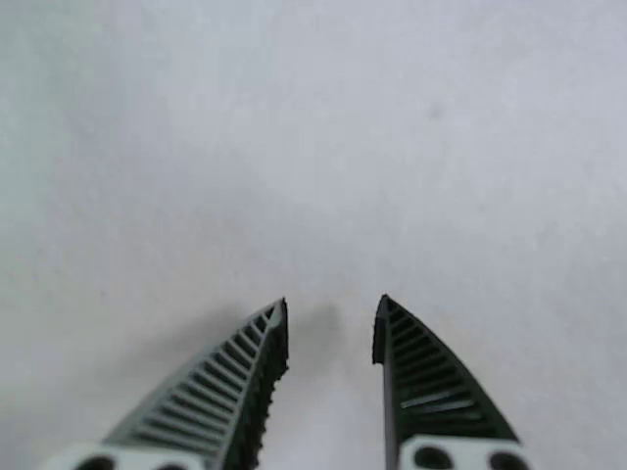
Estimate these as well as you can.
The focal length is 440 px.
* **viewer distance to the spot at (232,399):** 8.9 cm
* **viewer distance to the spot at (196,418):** 8.2 cm
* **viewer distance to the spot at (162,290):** 13.4 cm
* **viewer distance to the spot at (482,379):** 13.8 cm
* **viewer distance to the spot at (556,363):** 14.0 cm
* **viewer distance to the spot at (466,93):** 14.3 cm
